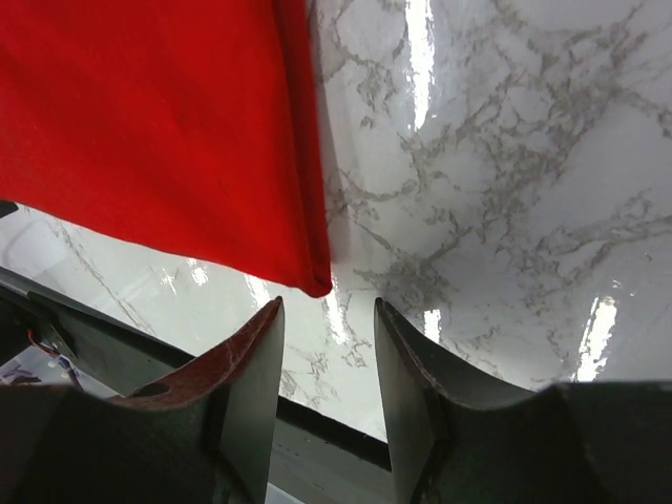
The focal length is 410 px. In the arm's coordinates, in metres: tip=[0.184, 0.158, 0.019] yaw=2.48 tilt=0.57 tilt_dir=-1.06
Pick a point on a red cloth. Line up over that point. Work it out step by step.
Red cloth: pixel (160, 125)
Spot straight below the gripper: (344, 291)
Error right in the image ~ -0.062 m
Error up in the image ~ 0.058 m
Image right, in the arm's axes = (cos(yaw), sin(yaw)) = (cos(2.48), sin(2.48)) = (-0.789, 0.614)
Image up, in the arm's axes = (-sin(yaw), cos(yaw)) = (-0.614, -0.789)
Move = error right * image right + error up * image up = -0.062 * (-0.789, 0.614) + 0.058 * (-0.614, -0.789) = (0.013, -0.084) m
Goal = tip + move = (0.184, 0.158) + (0.013, -0.084) = (0.197, 0.074) m
Distance to move = sqrt(0.013**2 + (-0.084)**2) = 0.085 m
Lined up already (within 0.02 m)? 0.085 >= 0.02, so no
